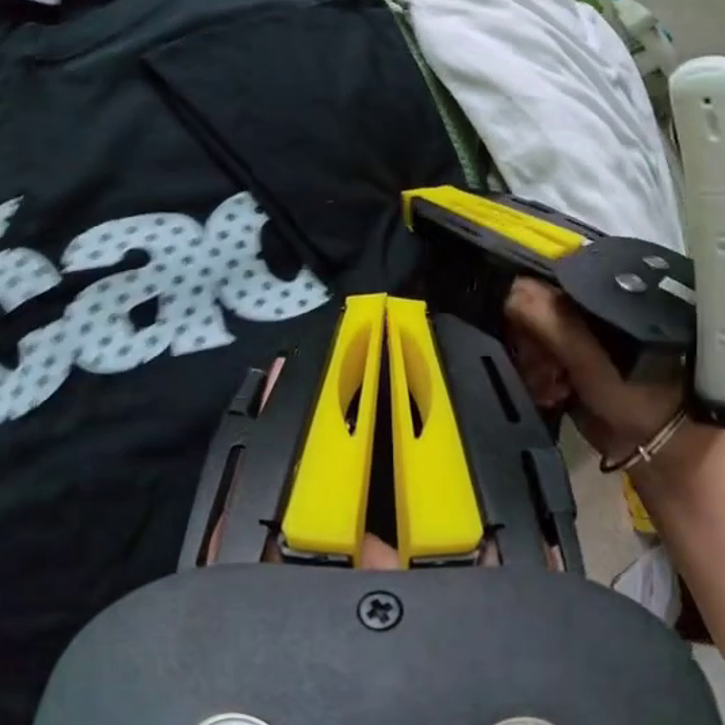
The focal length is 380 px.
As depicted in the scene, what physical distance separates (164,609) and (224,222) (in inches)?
7.46

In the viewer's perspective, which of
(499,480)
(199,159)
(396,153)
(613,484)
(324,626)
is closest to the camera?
(324,626)

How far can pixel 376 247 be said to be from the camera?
0.739 feet

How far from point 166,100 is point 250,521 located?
238 mm

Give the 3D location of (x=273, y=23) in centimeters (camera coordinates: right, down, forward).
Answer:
(-7.3, -24.9, 20.8)

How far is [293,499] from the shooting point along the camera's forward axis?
0.235 ft

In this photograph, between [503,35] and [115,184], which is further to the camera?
[503,35]

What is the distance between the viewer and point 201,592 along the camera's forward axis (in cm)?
5.2

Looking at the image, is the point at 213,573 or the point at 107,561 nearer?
the point at 213,573

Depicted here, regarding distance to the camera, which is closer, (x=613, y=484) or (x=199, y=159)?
(x=199, y=159)

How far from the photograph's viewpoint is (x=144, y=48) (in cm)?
17.0

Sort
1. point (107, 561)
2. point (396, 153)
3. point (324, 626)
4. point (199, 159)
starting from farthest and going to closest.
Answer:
point (396, 153) > point (199, 159) > point (107, 561) > point (324, 626)

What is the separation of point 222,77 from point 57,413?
0.217 metres

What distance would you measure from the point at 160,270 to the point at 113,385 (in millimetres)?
63

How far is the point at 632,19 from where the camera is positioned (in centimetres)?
42.1

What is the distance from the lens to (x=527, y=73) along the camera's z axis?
220 mm

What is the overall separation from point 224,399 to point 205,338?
0.033 meters

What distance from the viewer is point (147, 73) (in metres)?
0.173

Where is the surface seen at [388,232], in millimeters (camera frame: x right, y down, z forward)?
(16, -82, 229)

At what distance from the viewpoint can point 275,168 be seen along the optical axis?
20.2 centimetres

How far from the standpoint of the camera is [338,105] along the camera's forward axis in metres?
0.221

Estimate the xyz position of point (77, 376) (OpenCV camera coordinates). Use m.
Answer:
(-0.139, 0.010, 0.157)

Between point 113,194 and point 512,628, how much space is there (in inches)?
9.24
